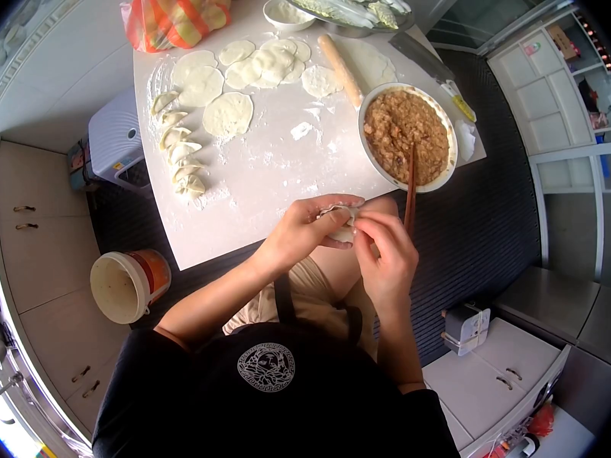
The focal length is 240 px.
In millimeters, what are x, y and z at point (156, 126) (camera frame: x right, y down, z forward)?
(-318, -224, 398)

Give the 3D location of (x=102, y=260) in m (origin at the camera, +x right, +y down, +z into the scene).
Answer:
(-0.850, 0.128, 0.709)

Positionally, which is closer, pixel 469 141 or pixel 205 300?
pixel 205 300

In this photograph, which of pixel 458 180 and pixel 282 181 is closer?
pixel 282 181

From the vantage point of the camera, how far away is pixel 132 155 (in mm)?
613

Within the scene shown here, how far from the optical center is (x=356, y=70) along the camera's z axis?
16.76 inches

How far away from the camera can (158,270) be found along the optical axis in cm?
90.8

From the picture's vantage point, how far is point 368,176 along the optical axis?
17.67 inches

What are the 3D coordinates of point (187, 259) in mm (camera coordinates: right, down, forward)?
(-234, 60, 422)

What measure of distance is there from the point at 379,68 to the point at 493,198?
1.408 metres

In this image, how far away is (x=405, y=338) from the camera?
291 millimetres

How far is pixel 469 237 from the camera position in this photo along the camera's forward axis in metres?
1.186

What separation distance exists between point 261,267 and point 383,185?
31.7 centimetres

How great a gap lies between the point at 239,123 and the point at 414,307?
46.89 inches

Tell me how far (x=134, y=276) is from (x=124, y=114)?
0.598 meters

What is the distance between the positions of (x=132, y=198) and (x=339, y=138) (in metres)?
1.147

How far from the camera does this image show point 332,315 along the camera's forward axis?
423 millimetres

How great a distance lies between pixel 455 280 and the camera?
45.37 inches

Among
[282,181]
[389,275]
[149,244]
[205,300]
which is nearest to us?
[389,275]

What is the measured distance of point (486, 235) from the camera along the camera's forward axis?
120.9 cm

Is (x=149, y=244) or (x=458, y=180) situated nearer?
(x=149, y=244)

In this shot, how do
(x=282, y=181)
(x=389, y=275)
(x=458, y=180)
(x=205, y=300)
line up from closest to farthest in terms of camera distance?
1. (x=389, y=275)
2. (x=205, y=300)
3. (x=282, y=181)
4. (x=458, y=180)

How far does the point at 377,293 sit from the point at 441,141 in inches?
13.65
